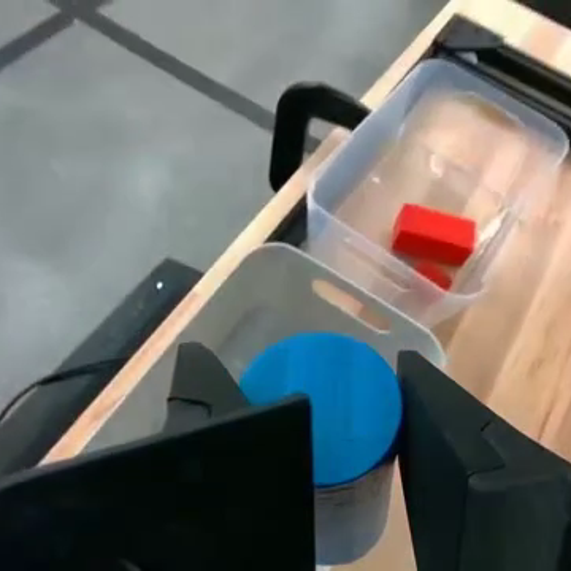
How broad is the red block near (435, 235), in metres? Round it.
0.04m
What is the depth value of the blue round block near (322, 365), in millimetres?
94mm
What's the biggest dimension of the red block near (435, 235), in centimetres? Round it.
6cm
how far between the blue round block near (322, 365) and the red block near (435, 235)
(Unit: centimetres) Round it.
32cm
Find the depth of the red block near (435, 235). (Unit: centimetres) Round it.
40cm
